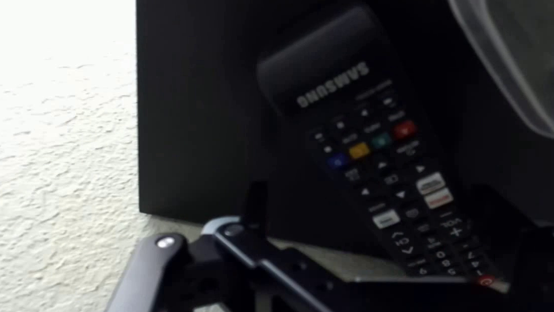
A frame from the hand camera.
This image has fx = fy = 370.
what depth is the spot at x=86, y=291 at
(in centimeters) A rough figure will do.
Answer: It's about 17 cm away.
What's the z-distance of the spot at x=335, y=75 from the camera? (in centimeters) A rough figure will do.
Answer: I'd say 12 cm.
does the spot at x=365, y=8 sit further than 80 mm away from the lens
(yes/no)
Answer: Yes.
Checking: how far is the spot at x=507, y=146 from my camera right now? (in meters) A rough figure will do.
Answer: Looks like 0.15 m.
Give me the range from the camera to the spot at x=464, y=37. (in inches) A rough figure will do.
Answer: Estimated at 5 in.
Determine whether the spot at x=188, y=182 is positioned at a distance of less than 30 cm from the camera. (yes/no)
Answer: Yes.
